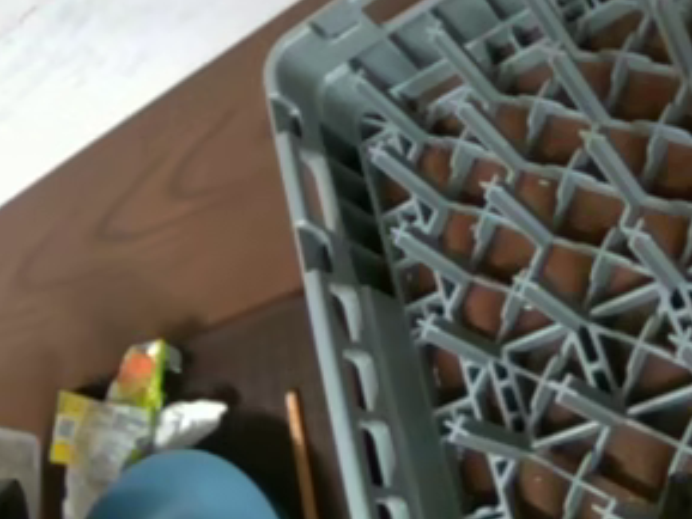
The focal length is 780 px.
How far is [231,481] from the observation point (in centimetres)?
48.7

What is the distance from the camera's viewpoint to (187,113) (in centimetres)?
68.0

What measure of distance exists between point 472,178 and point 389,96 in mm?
78

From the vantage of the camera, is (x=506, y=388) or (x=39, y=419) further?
(x=39, y=419)

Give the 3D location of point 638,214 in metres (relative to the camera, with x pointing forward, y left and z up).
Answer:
(0.414, -0.157, 0.024)

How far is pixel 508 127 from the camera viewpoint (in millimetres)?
481

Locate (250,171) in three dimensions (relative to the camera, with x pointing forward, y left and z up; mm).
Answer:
(615, 75, 70)

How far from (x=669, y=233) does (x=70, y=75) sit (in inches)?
19.92

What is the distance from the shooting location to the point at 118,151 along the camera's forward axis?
721 millimetres

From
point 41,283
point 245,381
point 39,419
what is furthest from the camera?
point 41,283

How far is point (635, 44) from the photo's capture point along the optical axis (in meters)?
0.439

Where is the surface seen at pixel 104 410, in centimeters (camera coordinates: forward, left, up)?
(57.8, 17.9, -11.2)

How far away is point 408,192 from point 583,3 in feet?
0.515

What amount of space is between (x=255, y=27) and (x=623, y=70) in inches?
13.15

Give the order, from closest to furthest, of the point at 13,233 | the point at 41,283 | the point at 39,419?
1. the point at 39,419
2. the point at 41,283
3. the point at 13,233

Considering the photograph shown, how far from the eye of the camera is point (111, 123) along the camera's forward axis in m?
0.733

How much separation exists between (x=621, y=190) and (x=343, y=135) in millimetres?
196

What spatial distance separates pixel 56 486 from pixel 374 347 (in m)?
0.344

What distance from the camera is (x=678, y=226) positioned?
40.1cm

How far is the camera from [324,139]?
1.649 ft

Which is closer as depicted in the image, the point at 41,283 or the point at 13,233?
the point at 41,283

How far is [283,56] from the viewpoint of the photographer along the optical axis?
0.485m

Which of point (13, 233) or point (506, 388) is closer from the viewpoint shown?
point (506, 388)
